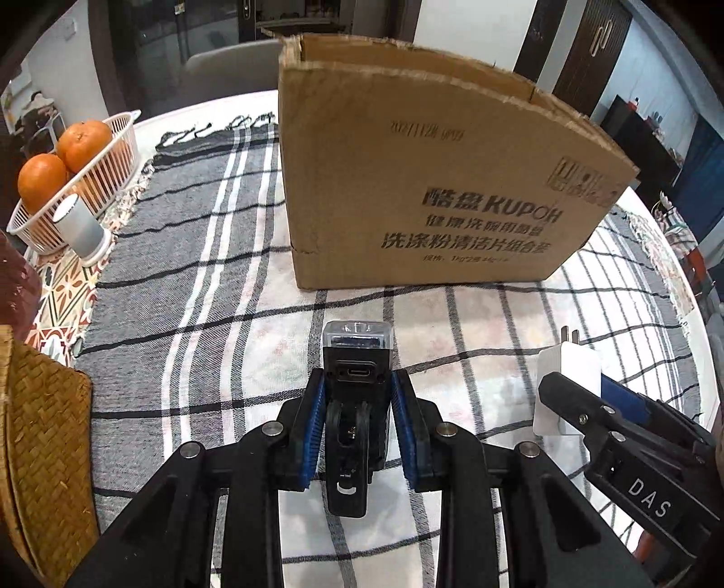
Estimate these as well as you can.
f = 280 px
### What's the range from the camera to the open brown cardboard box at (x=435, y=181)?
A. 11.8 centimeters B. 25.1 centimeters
A

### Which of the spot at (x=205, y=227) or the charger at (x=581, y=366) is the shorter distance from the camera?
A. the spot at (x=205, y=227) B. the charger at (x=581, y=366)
B

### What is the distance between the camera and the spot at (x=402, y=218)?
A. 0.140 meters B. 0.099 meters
A

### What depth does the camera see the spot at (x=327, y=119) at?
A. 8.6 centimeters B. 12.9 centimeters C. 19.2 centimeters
A

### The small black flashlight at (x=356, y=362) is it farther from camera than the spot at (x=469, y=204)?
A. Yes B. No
B

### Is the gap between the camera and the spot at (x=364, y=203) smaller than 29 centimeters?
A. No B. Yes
B

